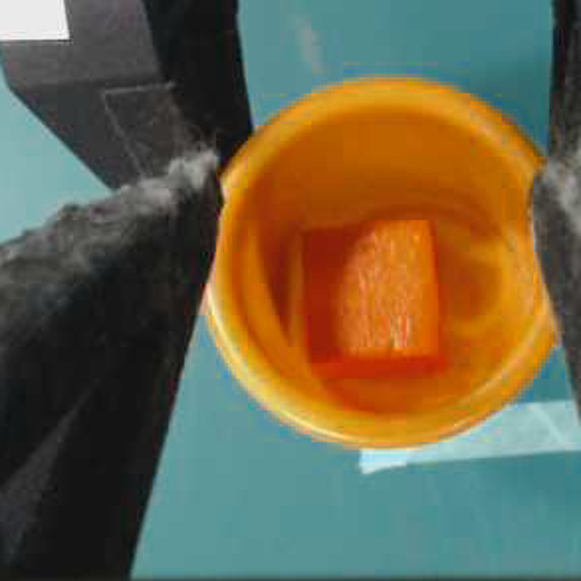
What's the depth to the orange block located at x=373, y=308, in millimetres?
168 millimetres

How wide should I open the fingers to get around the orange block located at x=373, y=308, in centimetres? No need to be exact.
2 centimetres

